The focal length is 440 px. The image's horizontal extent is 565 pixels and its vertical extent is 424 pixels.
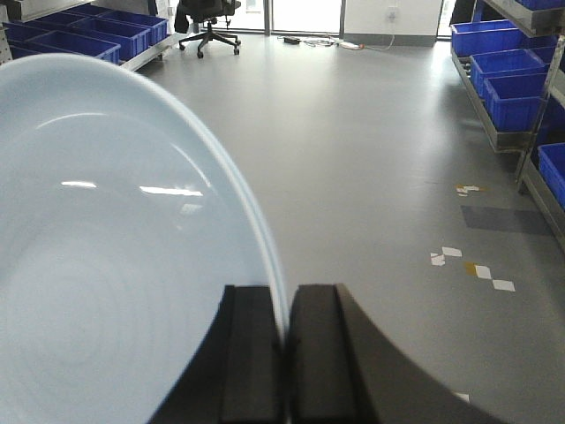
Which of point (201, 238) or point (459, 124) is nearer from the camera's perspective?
point (201, 238)

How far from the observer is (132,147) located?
0.503 ft

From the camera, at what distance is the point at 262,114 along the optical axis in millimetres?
2976

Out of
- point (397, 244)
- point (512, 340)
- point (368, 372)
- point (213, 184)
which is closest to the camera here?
point (368, 372)

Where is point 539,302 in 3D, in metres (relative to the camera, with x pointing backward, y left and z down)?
(-1.480, -0.867, 0.354)

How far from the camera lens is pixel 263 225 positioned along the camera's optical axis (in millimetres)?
126

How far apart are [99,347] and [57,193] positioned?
6.0 centimetres

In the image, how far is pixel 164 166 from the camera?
0.499 ft

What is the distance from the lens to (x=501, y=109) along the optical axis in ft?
6.97

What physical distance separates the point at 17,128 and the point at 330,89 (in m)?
3.38

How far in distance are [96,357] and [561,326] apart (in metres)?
1.59

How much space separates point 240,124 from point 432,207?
4.498ft

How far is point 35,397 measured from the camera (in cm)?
16.4

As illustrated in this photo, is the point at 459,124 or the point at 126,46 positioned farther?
the point at 126,46

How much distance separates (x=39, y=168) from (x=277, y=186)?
197.2 centimetres

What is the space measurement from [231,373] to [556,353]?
1538 millimetres

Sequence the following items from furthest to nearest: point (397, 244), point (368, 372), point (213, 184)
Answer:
point (397, 244) → point (213, 184) → point (368, 372)

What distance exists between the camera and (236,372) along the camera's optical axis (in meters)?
0.08

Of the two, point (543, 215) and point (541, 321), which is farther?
point (543, 215)

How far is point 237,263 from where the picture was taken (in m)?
0.14

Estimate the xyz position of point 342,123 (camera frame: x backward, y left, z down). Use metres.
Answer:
(-2.832, -0.390, -0.482)

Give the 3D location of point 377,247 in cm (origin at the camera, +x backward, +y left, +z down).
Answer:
(-173.1, -37.8, 20.0)

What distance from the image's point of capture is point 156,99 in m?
0.14
